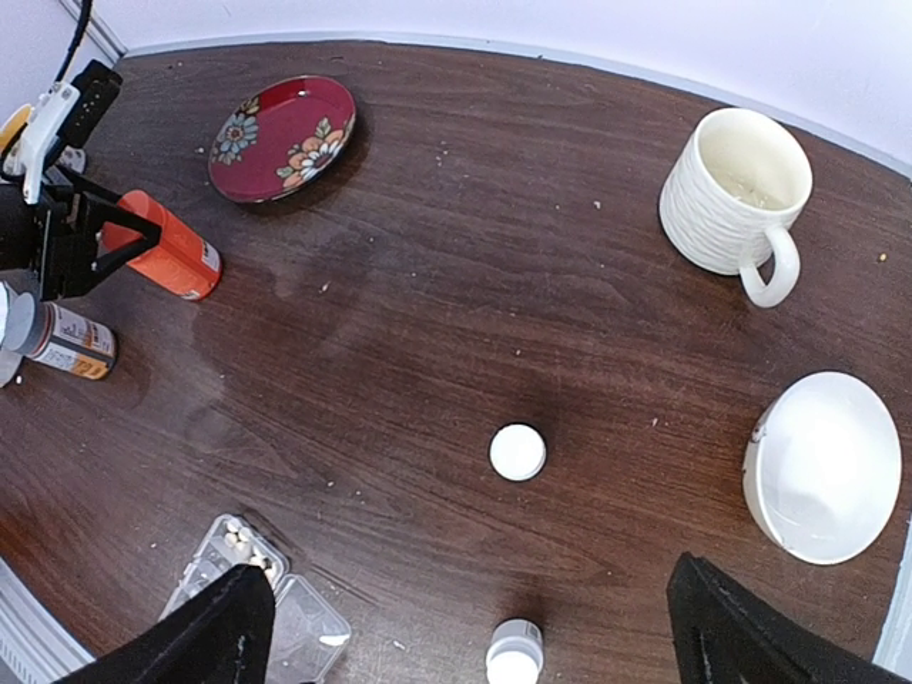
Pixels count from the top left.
1. Quick one: down or up in the image to get the gripper clear of the mug seen at (738, 184)?
1: down
2: up
1
2. can you tell me if the orange bottle seen at (185, 264) is down or up from the small white bottle seen at (517, 651) in the picture?
1: up
2: down
1
3. Is the orange bottle seen at (185, 264) located right of the jaws in this frame?
1: Yes
2: No
2
4. fingertips to the right of the mug seen at (738, 184)?
1: No
2: Yes
1
5. Across the image, toward the small white bottle seen at (517, 651), which way does the orange bottle seen at (185, 264) need to go? Left or right?
1: left
2: right
2
6. Imagine the robot picked up the small white bottle seen at (517, 651) and placed it at the orange bottle seen at (185, 264). Would it have moved the object closer to the camera or farther from the camera?
1: closer
2: farther
2
